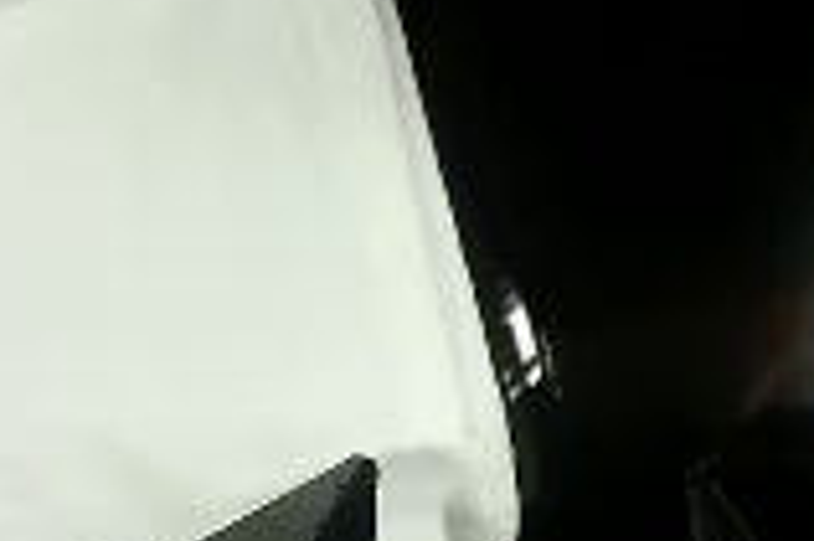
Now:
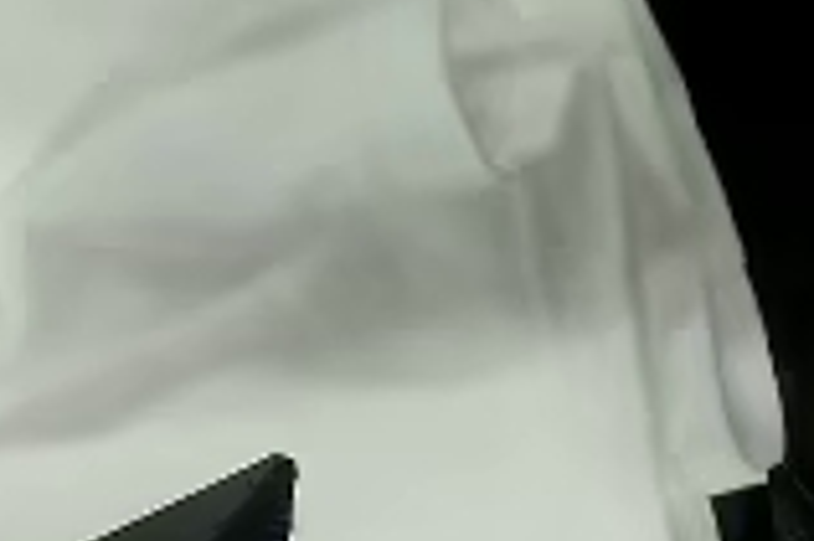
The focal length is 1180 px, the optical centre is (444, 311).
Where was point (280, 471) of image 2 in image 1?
on the gripper
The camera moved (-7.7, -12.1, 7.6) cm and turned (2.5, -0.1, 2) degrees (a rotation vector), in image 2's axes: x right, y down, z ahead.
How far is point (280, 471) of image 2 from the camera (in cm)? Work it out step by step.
Same point in image 1: it moves with the camera, so can't triangulate
Depth by eye ≈ 16.2 cm
